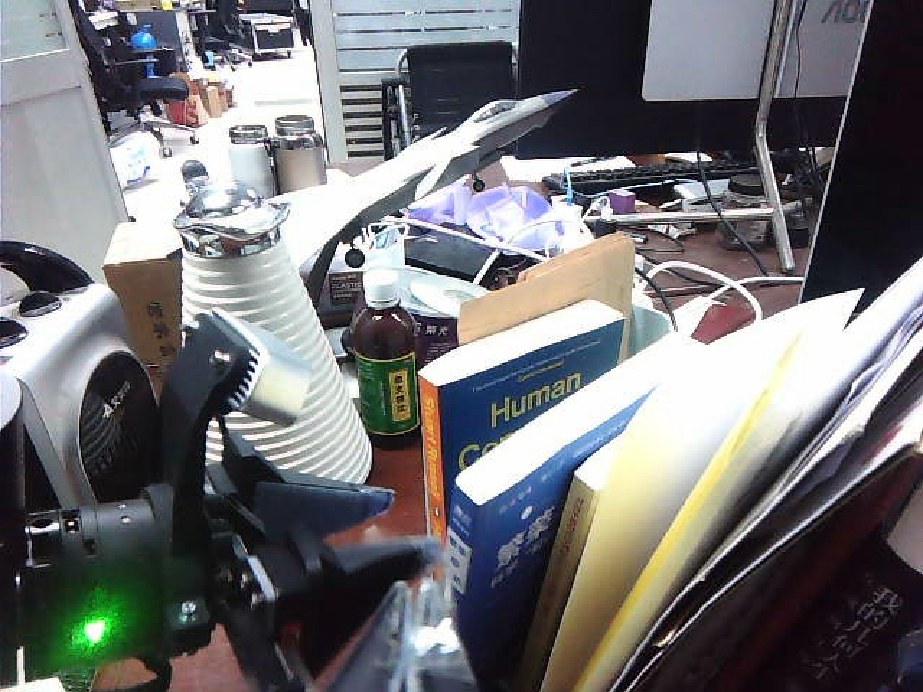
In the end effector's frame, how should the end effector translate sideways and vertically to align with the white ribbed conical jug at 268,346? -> 0.062 m to the left, 0.035 m down
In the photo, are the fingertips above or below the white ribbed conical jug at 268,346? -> Below
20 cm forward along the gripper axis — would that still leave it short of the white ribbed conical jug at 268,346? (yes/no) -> No
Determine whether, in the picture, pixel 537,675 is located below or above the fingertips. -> Below
